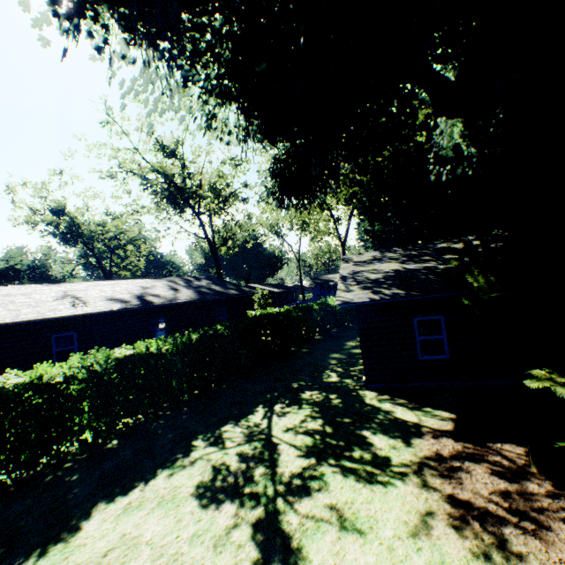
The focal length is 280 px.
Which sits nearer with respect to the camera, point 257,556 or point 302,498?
point 257,556

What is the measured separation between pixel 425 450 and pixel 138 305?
51.6 feet

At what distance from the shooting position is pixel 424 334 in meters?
19.7

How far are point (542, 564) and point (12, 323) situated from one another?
18.1m

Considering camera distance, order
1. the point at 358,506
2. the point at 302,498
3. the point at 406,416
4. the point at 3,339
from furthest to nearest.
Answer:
the point at 3,339 → the point at 406,416 → the point at 302,498 → the point at 358,506

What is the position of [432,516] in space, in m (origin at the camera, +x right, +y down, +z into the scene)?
(2.66, 4.15, 5.02)

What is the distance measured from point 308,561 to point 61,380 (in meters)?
8.15

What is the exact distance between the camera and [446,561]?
4.21m

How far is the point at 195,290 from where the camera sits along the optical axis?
2191 centimetres

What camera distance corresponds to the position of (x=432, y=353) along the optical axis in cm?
1470

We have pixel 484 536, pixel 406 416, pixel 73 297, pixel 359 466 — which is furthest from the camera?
pixel 73 297

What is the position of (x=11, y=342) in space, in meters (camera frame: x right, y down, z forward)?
(-12.86, 2.87, 13.42)

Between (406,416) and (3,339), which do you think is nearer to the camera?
(406,416)

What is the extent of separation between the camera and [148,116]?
12.9 metres

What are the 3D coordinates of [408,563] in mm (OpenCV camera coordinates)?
(1887, 4218, 4238)

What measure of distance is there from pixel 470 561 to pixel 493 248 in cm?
628

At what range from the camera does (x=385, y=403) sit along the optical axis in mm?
9742

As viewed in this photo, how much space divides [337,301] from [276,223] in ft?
191

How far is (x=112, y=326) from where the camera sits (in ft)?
54.5

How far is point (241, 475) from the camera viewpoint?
6.84 meters

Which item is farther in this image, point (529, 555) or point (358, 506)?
point (358, 506)

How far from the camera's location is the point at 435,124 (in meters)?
10.4

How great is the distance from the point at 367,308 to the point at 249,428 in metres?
6.15
